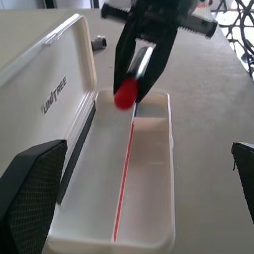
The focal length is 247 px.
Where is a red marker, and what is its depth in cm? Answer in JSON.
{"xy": [128, 93], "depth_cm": 20.6}
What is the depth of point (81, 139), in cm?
23.8
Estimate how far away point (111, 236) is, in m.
0.161
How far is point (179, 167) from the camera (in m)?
0.210
